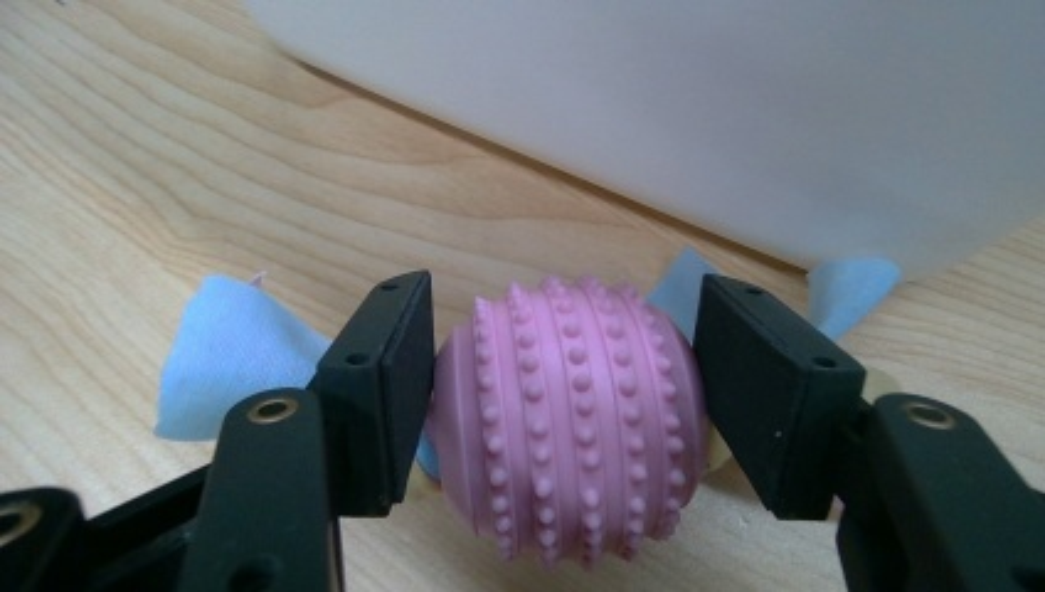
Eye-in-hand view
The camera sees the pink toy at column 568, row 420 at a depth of 8.5 cm.
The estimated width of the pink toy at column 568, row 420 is 4.7 cm.
